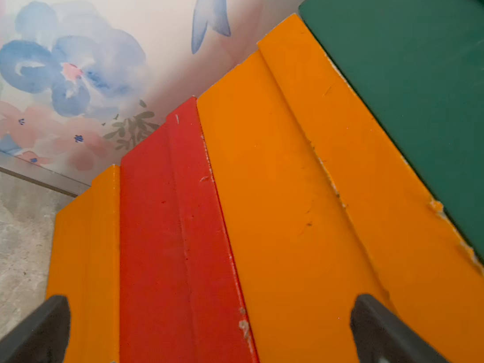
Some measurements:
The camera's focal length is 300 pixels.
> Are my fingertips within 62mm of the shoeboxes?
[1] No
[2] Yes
[1]
